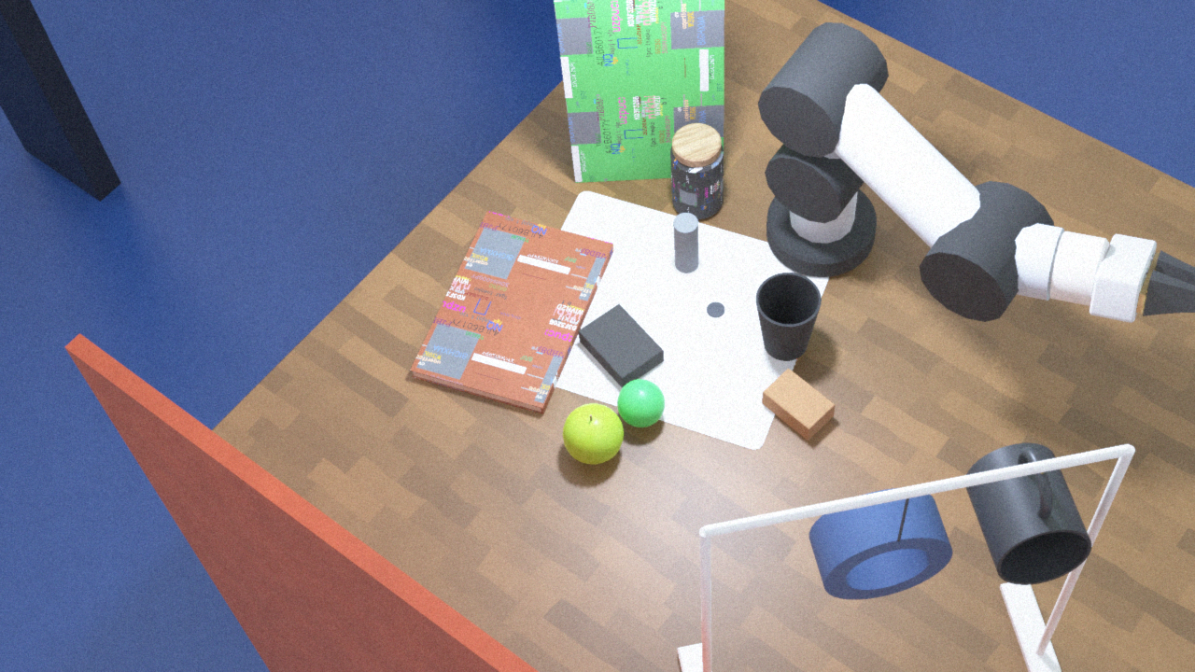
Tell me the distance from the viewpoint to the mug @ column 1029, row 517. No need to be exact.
The mug @ column 1029, row 517 appears at a camera distance of 1.3 metres.
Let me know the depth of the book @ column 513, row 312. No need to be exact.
The depth of the book @ column 513, row 312 is 1.9 metres.
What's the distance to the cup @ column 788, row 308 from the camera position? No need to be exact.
The cup @ column 788, row 308 has a depth from the camera of 1.9 metres.
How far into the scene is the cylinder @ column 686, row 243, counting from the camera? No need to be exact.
The range from the camera to the cylinder @ column 686, row 243 is 1.9 metres.
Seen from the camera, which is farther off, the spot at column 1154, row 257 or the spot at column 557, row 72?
From the camera's viewpoint, the farther of the spot at column 1154, row 257 and the spot at column 557, row 72 is the spot at column 557, row 72.
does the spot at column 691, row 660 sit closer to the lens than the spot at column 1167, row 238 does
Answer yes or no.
yes
